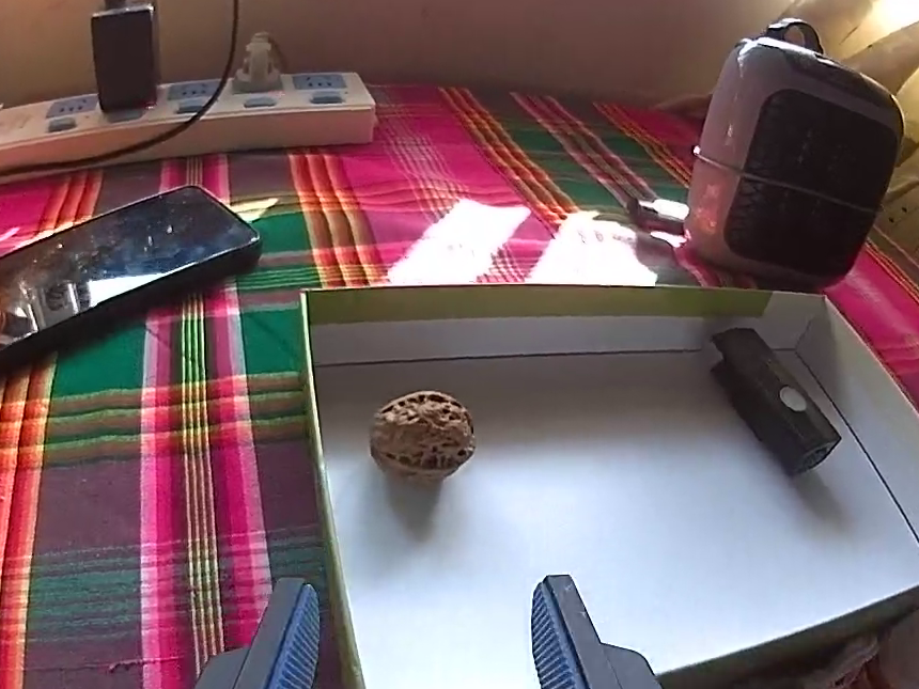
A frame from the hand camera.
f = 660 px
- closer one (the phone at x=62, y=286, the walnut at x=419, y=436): the walnut
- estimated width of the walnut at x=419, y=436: 3.1 centimetres
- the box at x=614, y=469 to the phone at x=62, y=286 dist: 22.9 centimetres
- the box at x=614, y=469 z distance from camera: 22.3 centimetres
